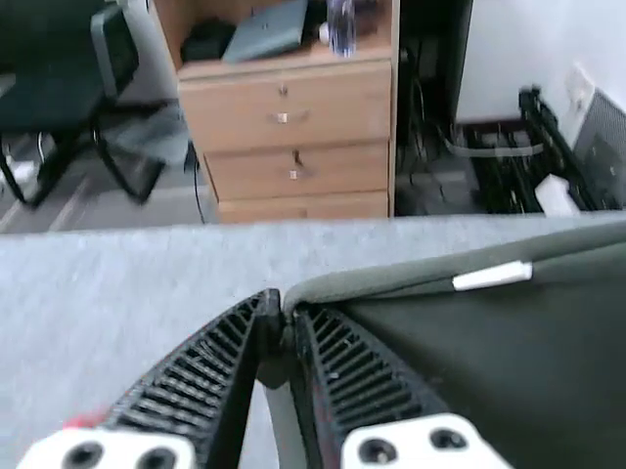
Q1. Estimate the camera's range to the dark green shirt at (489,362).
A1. It's roughly 14 cm from the lens.

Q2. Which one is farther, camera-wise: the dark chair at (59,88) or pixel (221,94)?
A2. The farther one is the dark chair at (59,88).

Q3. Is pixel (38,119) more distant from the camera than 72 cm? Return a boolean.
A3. true

